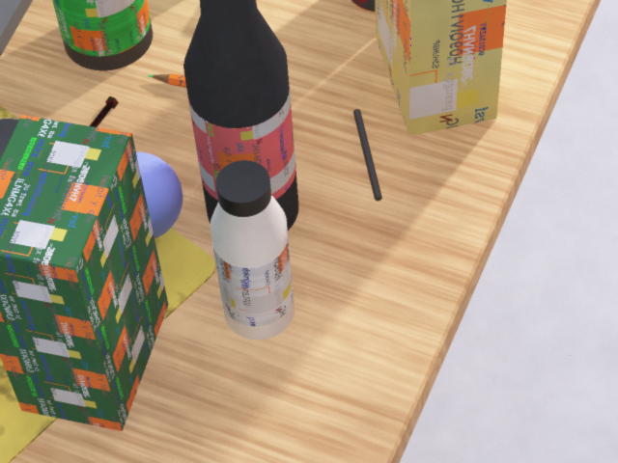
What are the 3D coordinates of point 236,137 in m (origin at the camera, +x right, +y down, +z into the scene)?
(-0.042, -0.055, 0.881)

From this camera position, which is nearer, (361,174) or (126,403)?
(126,403)

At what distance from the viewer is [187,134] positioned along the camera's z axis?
1025 millimetres

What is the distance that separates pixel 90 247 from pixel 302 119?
0.952 ft

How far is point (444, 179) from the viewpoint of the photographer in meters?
0.992

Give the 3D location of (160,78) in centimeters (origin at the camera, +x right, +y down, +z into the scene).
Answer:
(-10.3, -10.6, 104.9)

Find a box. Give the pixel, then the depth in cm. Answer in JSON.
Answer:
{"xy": [76, 271], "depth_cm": 75.9}

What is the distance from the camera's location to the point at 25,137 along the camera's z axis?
0.808m

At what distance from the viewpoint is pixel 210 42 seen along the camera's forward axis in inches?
33.05

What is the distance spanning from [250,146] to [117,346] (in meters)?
0.142

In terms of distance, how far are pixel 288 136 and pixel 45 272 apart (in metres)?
0.204

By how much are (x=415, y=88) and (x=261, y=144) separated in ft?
0.447

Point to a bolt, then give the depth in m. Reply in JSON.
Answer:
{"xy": [104, 111], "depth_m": 1.033}

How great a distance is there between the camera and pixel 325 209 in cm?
98.2

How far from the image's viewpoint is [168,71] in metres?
1.060

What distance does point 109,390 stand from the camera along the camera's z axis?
850 mm

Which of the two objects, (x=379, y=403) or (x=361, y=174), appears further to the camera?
(x=361, y=174)

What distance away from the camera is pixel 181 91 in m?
1.049

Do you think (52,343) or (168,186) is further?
(168,186)
